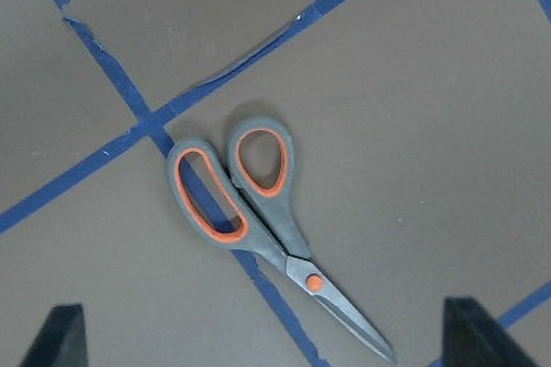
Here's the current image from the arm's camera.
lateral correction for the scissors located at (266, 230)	right
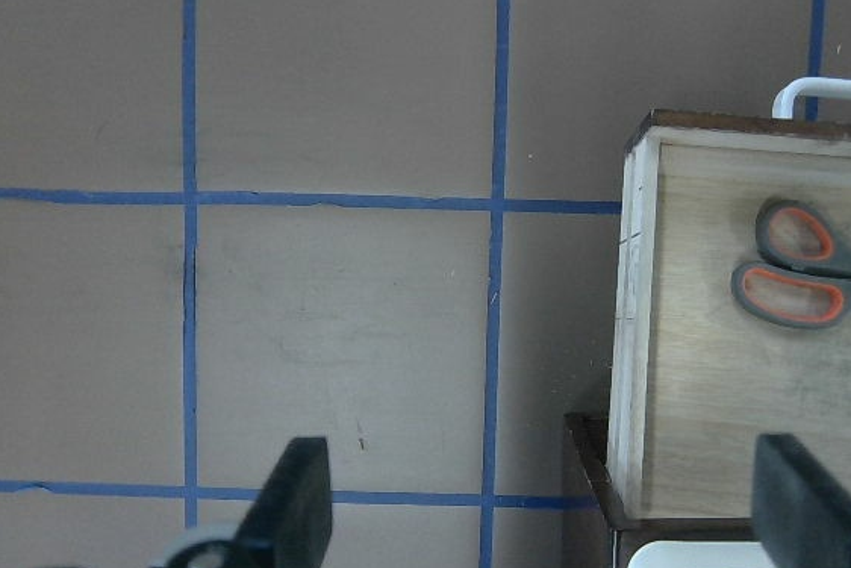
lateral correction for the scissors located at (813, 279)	right
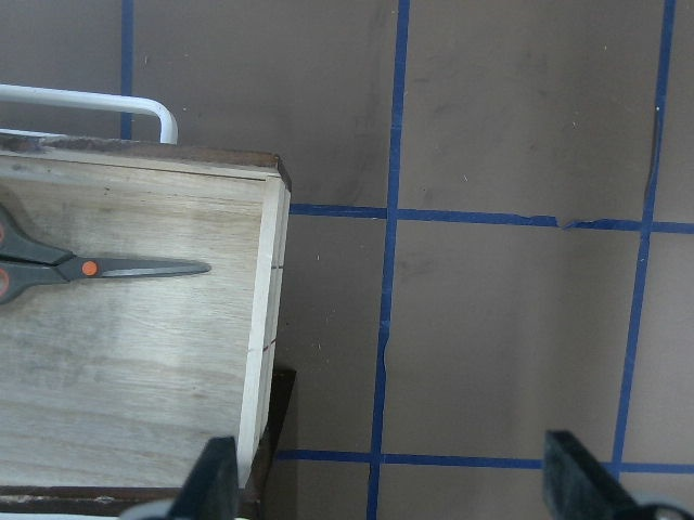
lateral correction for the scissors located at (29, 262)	left
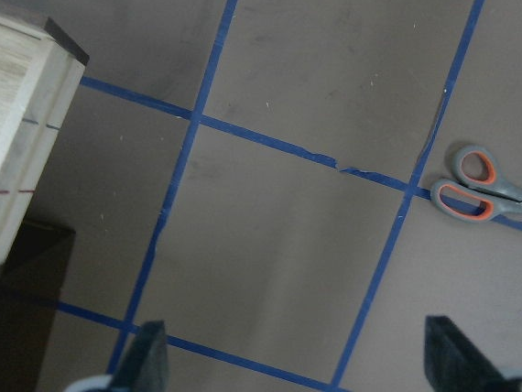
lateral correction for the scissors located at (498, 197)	right
